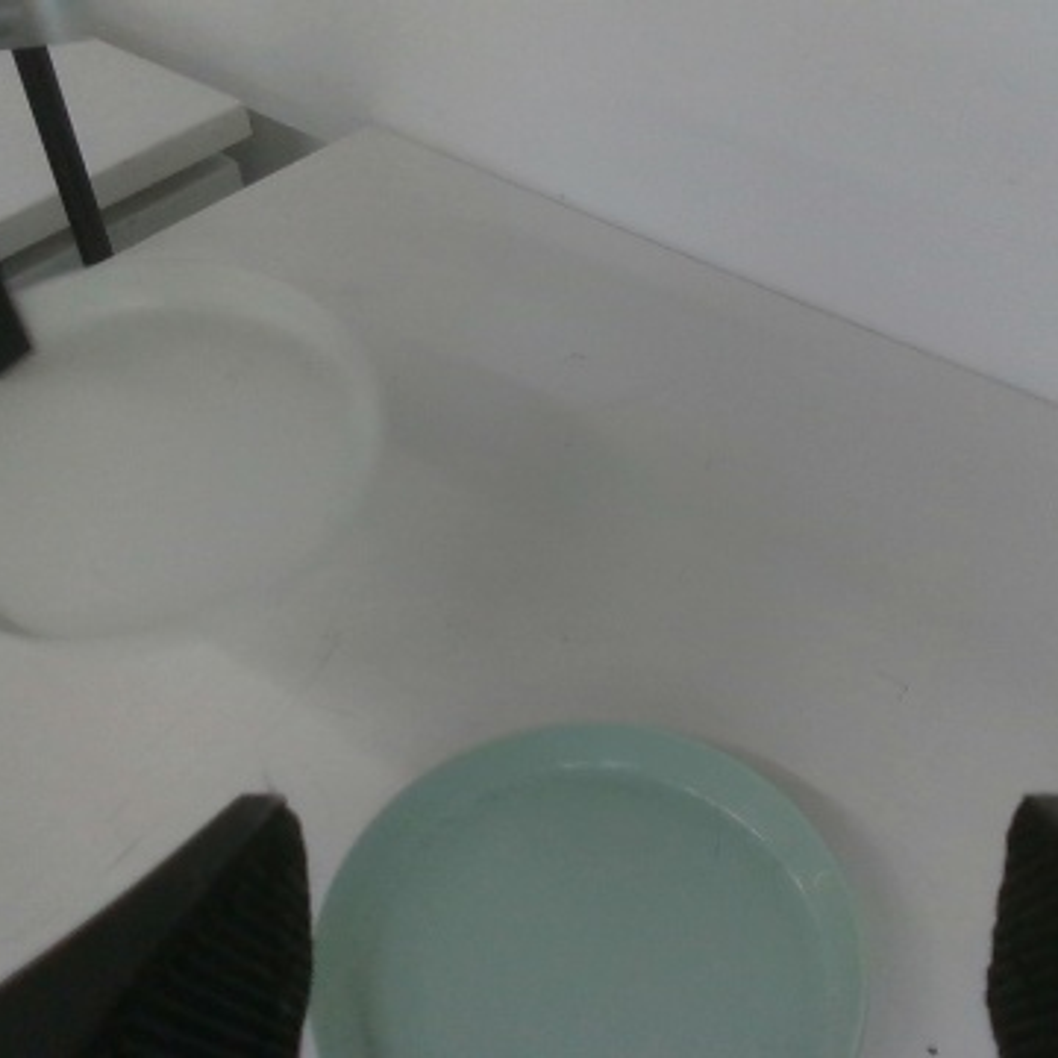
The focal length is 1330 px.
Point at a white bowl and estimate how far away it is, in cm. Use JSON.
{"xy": [133, 442], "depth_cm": 55.8}
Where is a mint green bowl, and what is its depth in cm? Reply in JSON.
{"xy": [583, 897], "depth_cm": 48.4}
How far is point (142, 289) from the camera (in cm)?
55.6
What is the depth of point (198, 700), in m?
0.559
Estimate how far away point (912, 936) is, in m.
0.472
